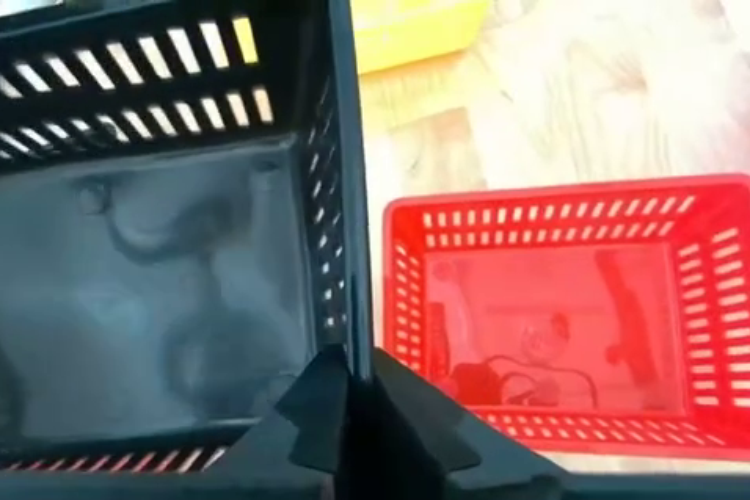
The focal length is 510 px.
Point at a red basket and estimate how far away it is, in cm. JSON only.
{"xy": [581, 297], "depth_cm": 26.1}
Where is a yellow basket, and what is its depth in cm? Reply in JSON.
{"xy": [407, 30], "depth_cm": 29.1}
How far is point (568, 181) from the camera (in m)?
0.28
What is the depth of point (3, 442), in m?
0.19
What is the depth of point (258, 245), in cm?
17.4
